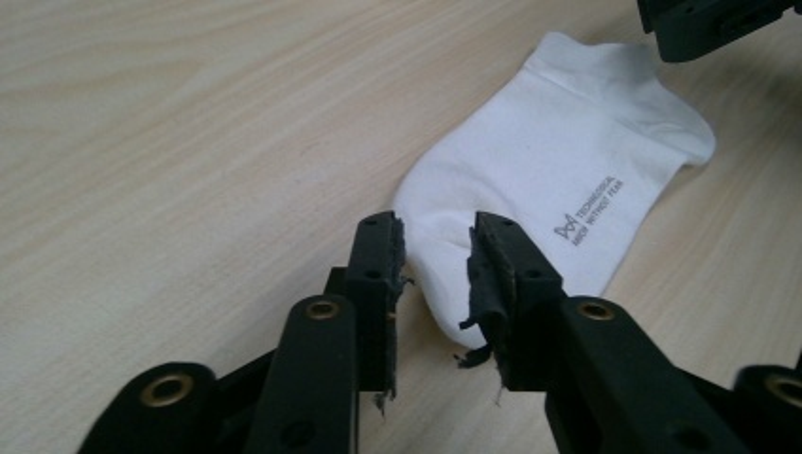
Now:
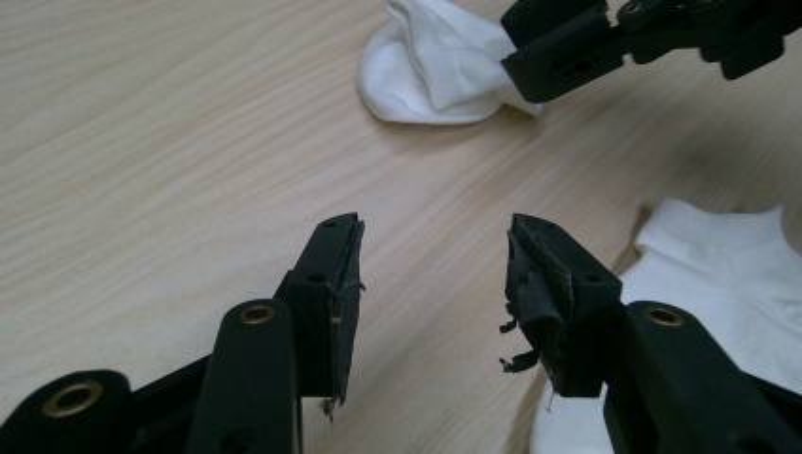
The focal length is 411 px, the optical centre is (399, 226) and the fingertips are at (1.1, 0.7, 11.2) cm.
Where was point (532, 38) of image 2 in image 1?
out of view
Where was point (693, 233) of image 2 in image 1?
[571, 63]
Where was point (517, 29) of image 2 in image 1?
out of view
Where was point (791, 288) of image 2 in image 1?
[658, 115]
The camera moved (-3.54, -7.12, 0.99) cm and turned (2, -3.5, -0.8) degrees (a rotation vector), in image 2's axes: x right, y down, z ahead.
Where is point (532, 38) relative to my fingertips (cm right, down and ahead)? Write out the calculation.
Match in image 1: out of view, so can't triangulate
Depth by eye ≈ 17.8 cm
Right of the camera = (x - centre x) × depth / focal length = (532 - 399) × 17.8 / 411 = 5.8 cm
Down from the camera = (y - centre y) × depth / focal length = (38 - 226) × 17.8 / 411 = -8.1 cm
Offset = (right, down, depth) - fingertips = (5.8, -8.1, 17.8) - (1.1, 0.7, 11.2) = (4.7, -8.8, 6.6) cm
If I closed now, would that point be between the fingertips? no
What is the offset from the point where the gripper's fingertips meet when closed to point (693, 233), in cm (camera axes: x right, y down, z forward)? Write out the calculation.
Match in image 1: (571, 63)
Lens distortion: small
Without the rotation = (571, 63) rotated by (-2, 3.5, 0.8) degrees = (601, 78)
Parallax in y = 78 - 233 = -155 px
Pixels from centre = 78 - 226 = -148 px
Depth = (focal length × move down - pixels from centre × move ahead) / parallax = (411 × (-7.12) - (-148) × 0.99) / (-155) = (-2926.32 - (-146.52)) / (-155) = -2779.8 / (-155) = 17.9 cm
Right of the camera ≈ 13.0 cm
Down from the camera ≈ 0.3 cm
Offset = (right, down, depth) - fingertips = (13.0, 0.3, 17.9) - (1.1, 0.7, 11.2) = (11.9, -0.4, 6.7) cm
If I closed now, would that point be between the fingertips? no
